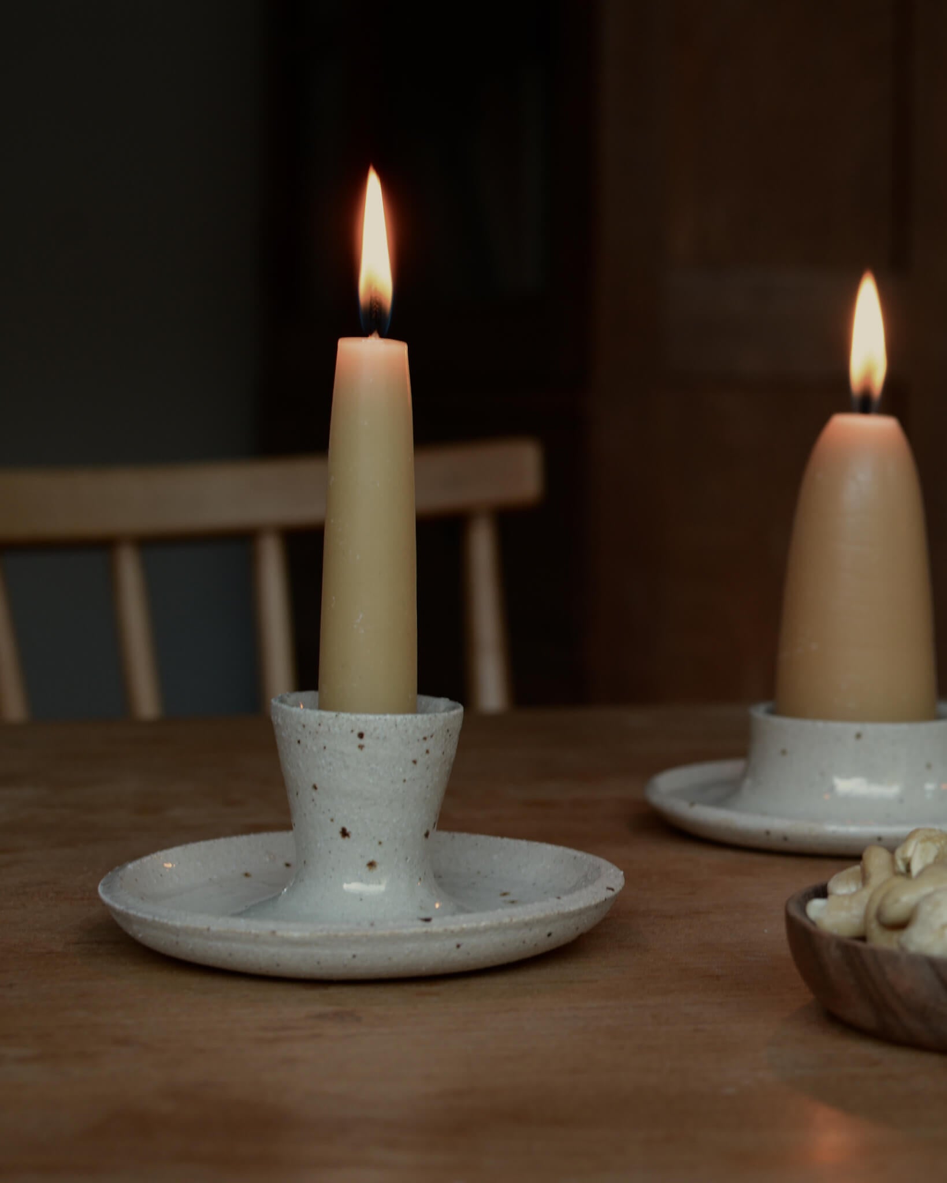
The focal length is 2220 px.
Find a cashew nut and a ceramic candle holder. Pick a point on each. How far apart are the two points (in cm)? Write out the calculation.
Cashew nut: pixel (853, 901), depth ≈ 52.5 cm
Ceramic candle holder: pixel (363, 809), depth ≈ 59.1 cm
Gap in the image plane ≈ 12.0 cm
Depth gap = 59.1 - 52.5 = 6.6 cm
Straight-line distance = √(gap in the image plane² + depth gap²) = √(12.0² + 6.6²) = 13.7 cm
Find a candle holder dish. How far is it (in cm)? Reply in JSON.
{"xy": [362, 866], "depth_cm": 59.2}
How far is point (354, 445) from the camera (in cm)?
59.7
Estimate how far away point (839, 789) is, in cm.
73.1
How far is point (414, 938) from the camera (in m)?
0.548
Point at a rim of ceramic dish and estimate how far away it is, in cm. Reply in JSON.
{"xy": [393, 926], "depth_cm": 54.7}
